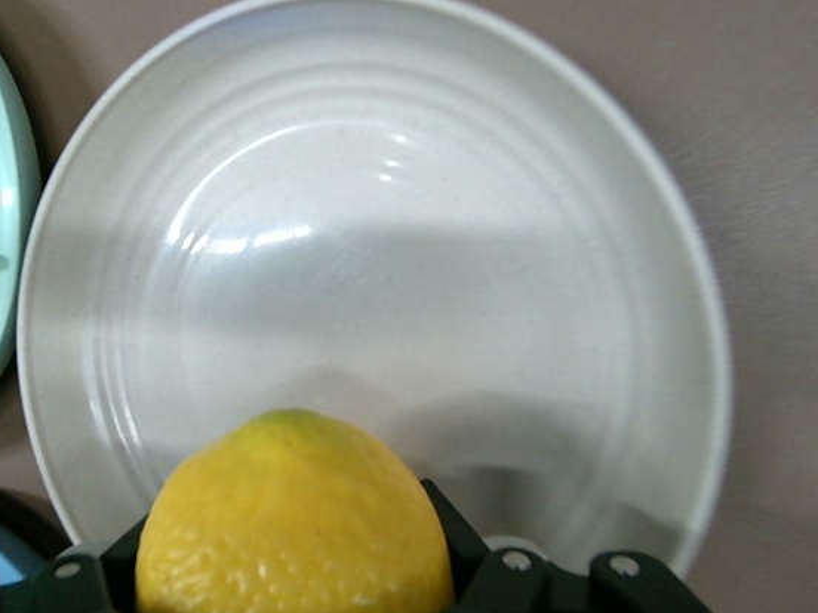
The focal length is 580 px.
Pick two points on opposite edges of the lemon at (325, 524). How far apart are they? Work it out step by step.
Physical span ~ 5.8 cm
Edges: (145, 524), (439, 524)
Span in the image = 439 - 145 = 294 px
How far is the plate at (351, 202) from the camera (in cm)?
16.9
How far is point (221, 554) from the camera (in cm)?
10.0
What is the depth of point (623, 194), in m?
0.142
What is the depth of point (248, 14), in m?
0.152
